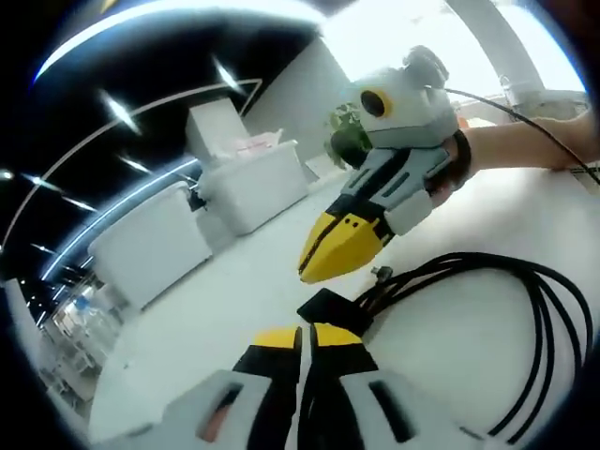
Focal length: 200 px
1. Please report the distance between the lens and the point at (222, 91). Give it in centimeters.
243.8 cm
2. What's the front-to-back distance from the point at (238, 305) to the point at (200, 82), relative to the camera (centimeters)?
173.9 cm
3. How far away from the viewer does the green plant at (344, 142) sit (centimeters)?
20.5 cm
